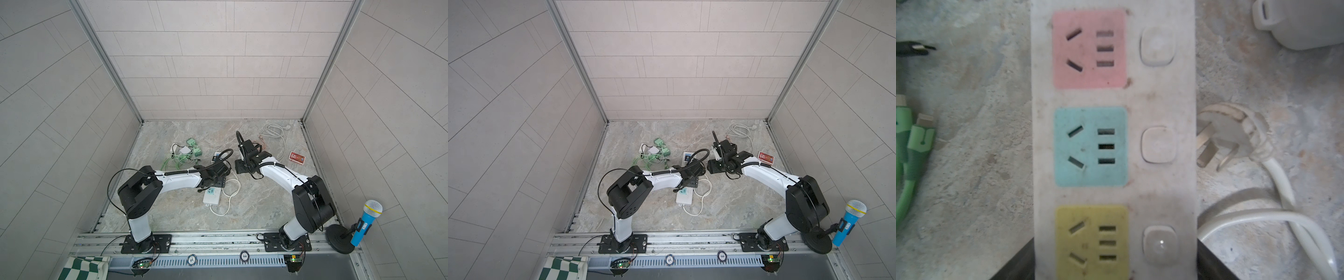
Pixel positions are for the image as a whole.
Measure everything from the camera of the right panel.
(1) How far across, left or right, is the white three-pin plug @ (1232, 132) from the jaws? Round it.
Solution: In the left-right direction, the white three-pin plug @ (1232, 132) is displaced from the claw by 7 centimetres to the right.
